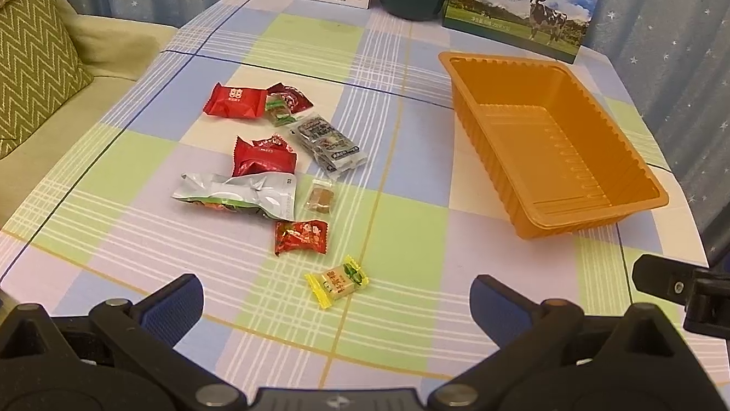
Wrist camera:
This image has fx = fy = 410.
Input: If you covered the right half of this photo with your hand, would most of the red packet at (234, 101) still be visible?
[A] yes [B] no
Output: [A] yes
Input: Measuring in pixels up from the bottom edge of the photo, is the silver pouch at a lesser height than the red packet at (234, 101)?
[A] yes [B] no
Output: [A] yes
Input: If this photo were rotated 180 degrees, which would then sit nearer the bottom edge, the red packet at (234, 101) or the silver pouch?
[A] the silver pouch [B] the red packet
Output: [B] the red packet
